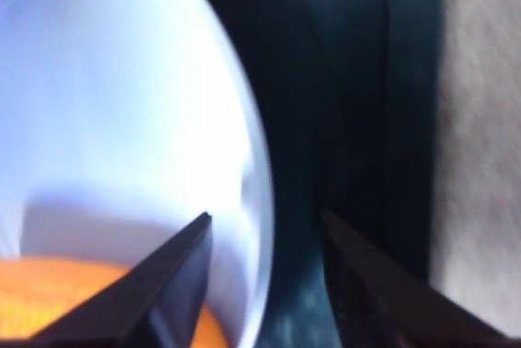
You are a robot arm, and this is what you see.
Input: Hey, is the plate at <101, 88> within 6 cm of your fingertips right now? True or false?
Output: False
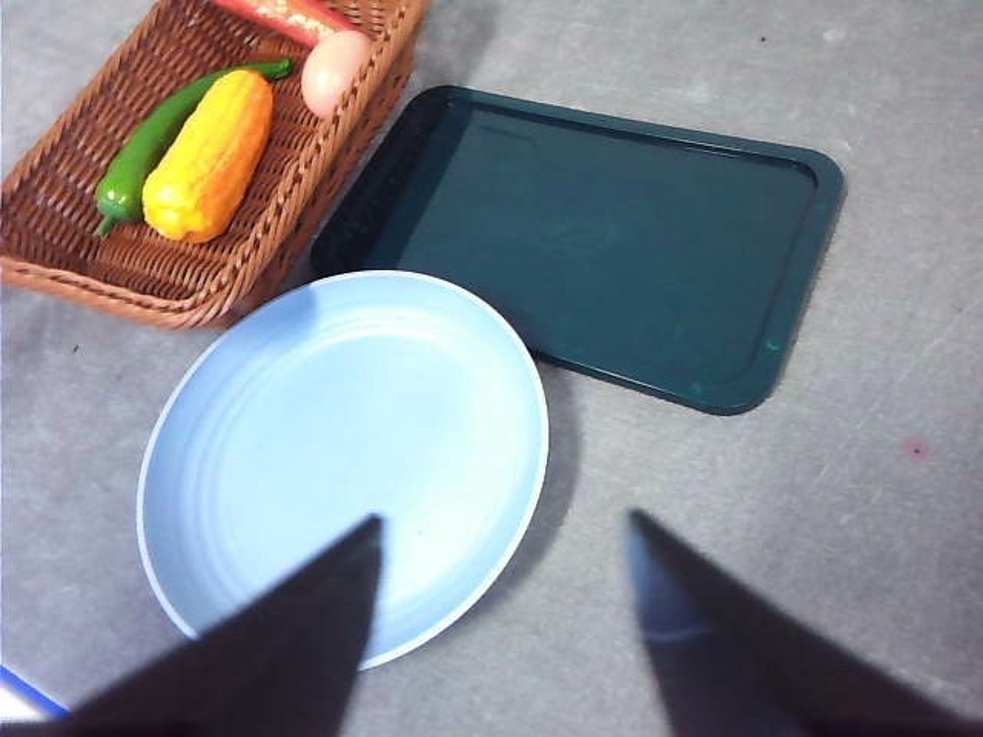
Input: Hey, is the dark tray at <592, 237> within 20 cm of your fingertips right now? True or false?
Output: False
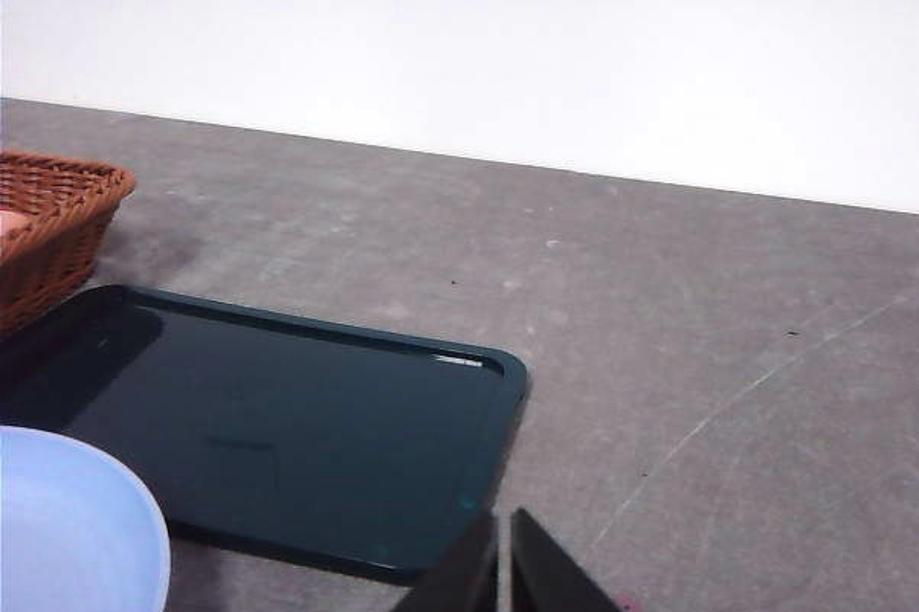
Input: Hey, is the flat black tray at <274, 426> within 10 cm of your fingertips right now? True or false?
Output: False
